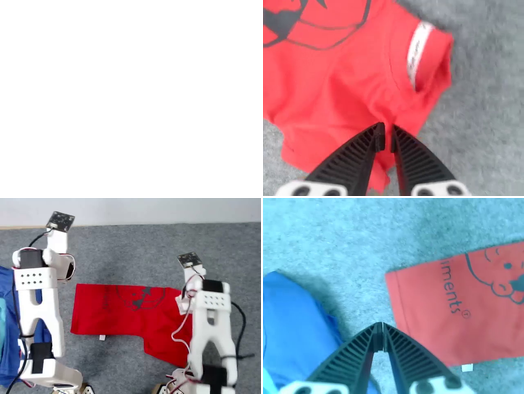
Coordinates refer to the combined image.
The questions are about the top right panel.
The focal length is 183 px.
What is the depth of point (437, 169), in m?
0.09
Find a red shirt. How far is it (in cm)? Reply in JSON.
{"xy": [344, 81], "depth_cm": 16.9}
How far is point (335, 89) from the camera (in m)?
0.17
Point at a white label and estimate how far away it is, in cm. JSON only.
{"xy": [418, 49], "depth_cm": 15.1}
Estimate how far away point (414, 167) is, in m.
0.09
